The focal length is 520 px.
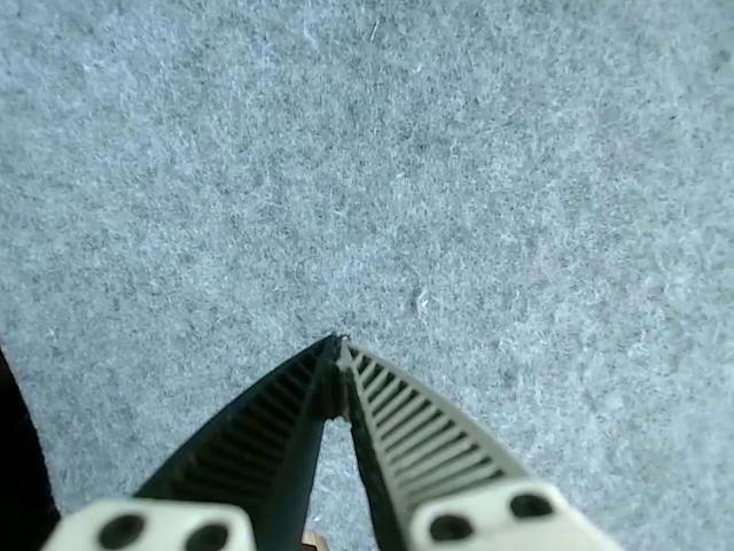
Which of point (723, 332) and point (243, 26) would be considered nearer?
point (243, 26)

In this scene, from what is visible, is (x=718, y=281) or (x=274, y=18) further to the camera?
(x=718, y=281)

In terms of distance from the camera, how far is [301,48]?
0.164 meters

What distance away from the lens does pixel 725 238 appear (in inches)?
7.23

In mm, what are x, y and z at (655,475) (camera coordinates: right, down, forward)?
(114, 78, 205)

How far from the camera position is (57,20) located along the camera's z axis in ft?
0.524

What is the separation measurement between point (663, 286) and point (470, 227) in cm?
7.4

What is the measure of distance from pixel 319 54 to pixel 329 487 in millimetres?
155

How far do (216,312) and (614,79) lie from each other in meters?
0.155

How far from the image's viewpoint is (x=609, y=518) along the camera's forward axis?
209 millimetres

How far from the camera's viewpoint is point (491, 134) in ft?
0.566

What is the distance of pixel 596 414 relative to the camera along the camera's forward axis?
7.78 inches

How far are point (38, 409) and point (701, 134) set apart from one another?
252 millimetres

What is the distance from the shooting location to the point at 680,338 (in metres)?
0.191

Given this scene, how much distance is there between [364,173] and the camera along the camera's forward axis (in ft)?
0.570

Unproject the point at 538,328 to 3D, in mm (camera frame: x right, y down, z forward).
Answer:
(63, 19, 188)

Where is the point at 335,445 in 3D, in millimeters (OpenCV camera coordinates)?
(-12, 63, 195)

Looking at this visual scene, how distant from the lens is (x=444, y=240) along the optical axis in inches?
7.08

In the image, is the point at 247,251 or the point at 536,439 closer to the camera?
the point at 247,251

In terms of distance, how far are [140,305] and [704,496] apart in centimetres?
23.1

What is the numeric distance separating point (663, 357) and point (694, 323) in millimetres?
17
